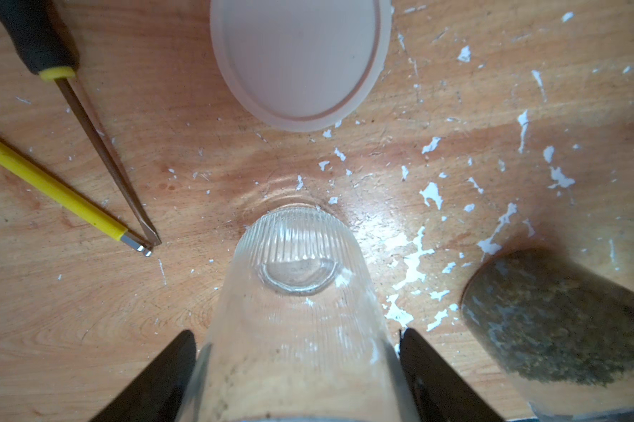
[request] Tell me which way, left or right, the TCP should go for the black-handled screwdriver seen at (42, 41).
[reply] Left.
[request] Along the approach direction, how far is the loose cream lid seen at (298, 58) past the fingertips?
[reply] 68 millimeters.
[request] remaining TCP advance to the black-handled screwdriver seen at (42, 41)?
[reply] 66 millimeters.
